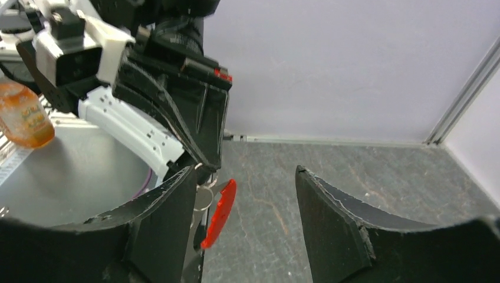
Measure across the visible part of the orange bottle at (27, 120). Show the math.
True span ~ 14.9 cm
Opposite edges: (27, 87), (27, 147)
Apparent span = 147 - 87 = 60 px
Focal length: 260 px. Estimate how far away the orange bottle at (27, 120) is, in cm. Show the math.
Distance from the camera = focal length * true span / apparent span = 260 * 14.9 / 60 = 64.6 cm
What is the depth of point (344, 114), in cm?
78.2
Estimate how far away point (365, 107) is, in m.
0.767
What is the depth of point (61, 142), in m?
0.670
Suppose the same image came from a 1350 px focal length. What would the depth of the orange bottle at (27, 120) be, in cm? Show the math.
Distance from the camera = focal length * true span / apparent span = 1350 * 14.9 / 60 = 335.2 cm
